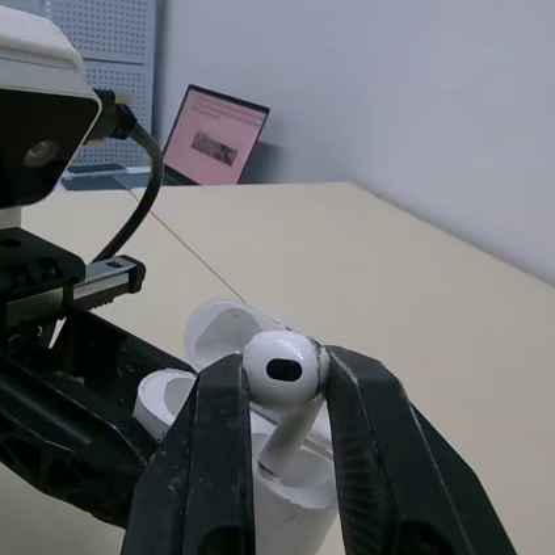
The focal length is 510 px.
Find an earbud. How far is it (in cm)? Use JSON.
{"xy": [286, 366], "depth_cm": 9.4}
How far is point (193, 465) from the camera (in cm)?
6.6
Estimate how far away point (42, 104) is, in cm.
11.4
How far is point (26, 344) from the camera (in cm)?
14.0
